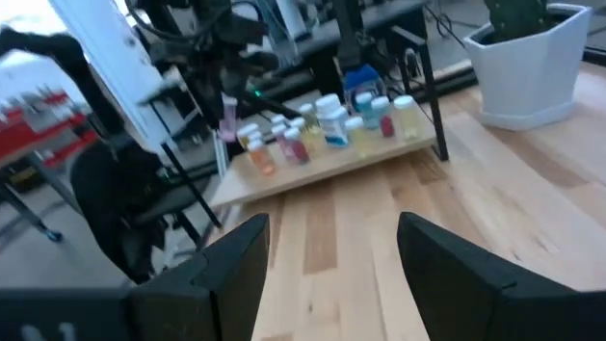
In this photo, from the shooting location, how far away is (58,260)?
286.9 centimetres

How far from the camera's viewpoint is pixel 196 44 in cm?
41.1

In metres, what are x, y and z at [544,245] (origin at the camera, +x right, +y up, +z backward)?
(0.234, -0.072, -0.296)

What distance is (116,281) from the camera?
216.2 cm

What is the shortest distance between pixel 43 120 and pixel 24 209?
1.100 m

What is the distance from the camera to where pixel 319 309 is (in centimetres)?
33.4

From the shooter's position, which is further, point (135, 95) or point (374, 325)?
point (135, 95)

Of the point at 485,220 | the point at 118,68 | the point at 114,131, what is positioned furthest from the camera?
the point at 118,68

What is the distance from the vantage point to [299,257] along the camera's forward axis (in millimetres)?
417

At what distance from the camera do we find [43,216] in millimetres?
3298

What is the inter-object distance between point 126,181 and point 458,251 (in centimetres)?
167.0

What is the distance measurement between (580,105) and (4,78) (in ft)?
15.708

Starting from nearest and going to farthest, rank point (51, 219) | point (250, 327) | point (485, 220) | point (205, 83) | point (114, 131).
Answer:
point (250, 327) → point (485, 220) → point (205, 83) → point (114, 131) → point (51, 219)

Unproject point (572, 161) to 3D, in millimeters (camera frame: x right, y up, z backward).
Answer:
(327, 11, -371)

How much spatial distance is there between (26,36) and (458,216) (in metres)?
0.792

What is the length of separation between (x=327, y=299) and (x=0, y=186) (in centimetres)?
408.1

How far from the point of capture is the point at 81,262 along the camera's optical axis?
2.642 m

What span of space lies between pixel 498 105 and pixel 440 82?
0.253 m

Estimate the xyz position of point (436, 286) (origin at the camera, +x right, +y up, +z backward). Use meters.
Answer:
(0.034, -0.029, -0.077)

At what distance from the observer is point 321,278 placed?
0.371 meters

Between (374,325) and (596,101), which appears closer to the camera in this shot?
(374,325)

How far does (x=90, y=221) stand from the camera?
1391mm

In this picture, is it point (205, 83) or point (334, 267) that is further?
point (205, 83)
